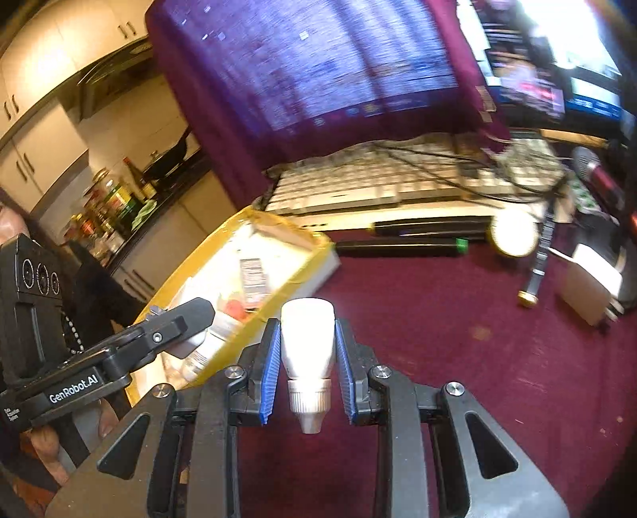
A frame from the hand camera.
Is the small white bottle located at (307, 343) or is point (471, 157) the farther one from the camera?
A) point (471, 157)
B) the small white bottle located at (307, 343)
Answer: A
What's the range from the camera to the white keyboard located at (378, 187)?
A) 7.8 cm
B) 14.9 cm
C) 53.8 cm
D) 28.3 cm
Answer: D
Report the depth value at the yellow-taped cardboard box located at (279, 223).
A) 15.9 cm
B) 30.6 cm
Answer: B
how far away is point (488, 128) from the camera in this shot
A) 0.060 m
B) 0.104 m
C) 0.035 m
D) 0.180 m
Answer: D
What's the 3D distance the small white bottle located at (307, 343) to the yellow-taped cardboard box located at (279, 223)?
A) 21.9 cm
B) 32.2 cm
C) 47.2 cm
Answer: A
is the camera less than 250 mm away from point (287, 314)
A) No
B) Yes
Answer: B
